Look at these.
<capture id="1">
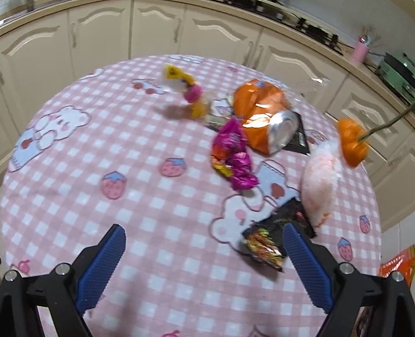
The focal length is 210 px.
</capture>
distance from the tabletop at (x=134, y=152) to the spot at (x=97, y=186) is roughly 2.3 inches
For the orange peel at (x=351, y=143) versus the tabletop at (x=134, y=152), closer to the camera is the orange peel.
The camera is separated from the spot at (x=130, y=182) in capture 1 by 7.9 inches.
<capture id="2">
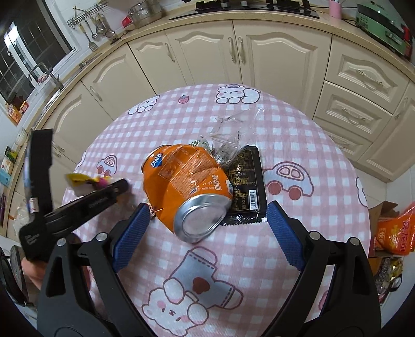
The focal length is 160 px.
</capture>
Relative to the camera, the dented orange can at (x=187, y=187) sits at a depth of 5.9 inches.
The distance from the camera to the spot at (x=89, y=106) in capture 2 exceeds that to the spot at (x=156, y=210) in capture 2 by 24.5 inches.
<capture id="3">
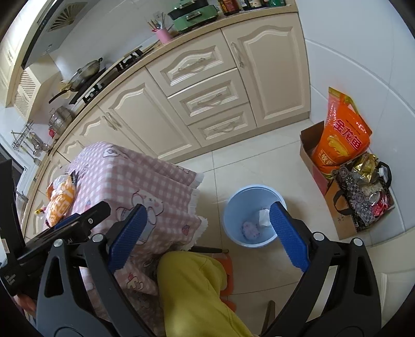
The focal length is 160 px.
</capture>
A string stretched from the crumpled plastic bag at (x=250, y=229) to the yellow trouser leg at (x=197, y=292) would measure 20.0 inches.
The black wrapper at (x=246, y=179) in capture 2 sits 6.7 inches from the camera.
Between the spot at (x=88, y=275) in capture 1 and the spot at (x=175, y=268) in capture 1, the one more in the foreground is the spot at (x=88, y=275) in capture 1.
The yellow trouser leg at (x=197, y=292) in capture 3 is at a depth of 10.0 inches.
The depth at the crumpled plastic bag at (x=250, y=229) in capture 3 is 27.9 inches.
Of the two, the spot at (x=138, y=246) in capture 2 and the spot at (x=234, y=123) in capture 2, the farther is the spot at (x=234, y=123) in capture 2.
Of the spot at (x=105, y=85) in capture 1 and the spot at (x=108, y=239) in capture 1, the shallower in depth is the spot at (x=108, y=239) in capture 1.
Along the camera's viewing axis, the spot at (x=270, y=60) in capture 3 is 25.7 inches out.
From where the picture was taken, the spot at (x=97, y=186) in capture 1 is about 7.4 inches away.
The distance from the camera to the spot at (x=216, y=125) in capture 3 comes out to 38.4 inches.
